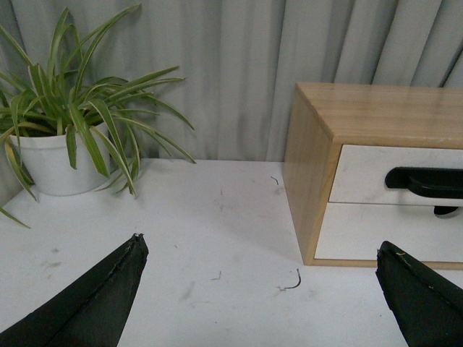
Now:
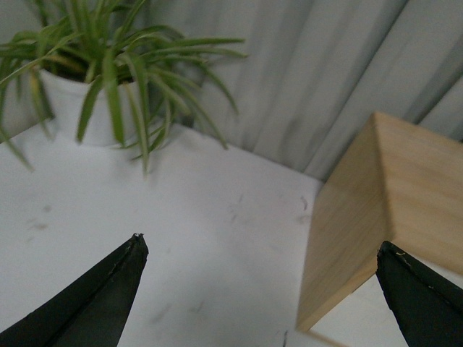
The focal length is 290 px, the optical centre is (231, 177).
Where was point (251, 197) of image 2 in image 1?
[229, 189]
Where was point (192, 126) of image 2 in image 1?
[157, 156]
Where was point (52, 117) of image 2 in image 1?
[31, 184]
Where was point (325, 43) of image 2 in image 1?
[240, 47]
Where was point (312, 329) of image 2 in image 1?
[316, 257]
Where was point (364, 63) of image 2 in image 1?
[275, 53]
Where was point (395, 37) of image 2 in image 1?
[288, 26]
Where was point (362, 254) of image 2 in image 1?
[321, 164]
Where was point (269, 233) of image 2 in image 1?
[255, 208]
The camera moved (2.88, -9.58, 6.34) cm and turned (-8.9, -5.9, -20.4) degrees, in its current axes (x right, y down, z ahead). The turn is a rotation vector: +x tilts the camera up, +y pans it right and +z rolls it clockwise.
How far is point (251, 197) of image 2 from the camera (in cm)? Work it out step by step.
Match in image 1: (229, 189)
Lens distortion: small
Corrected for the turn = (229, 189) rotated by (8.9, 5.9, 20.4) degrees = (262, 149)
Parallax in y = 149 - 197 = -48 px
Pixels from centre = 149 - 177 = -28 px
Depth = (focal length · move down - pixels from centre · move ahead) / parallax = (290 · (-9.58) - (-28) · 6.34) / (-48) = (-2778.2 - (-177.52)) / (-48) = -2600.68 / (-48) = 54.2 cm
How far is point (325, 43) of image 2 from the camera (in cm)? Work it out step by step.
Match in image 1: (240, 47)
Lens distortion: small
Corrected for the turn = (240, 47) rotated by (8.9, 5.9, 20.4) degrees = (330, 5)
Parallax in y = 5 - 43 = -38 px
Pixels from centre = 5 - 177 = -172 px
Depth = (focal length · move down - pixels from centre · move ahead) / parallax = (290 · (-9.58) - (-172) · 6.34) / (-38) = (-2778.2 - (-1090.48)) / (-38) = -1687.72 / (-38) = 44.4 cm
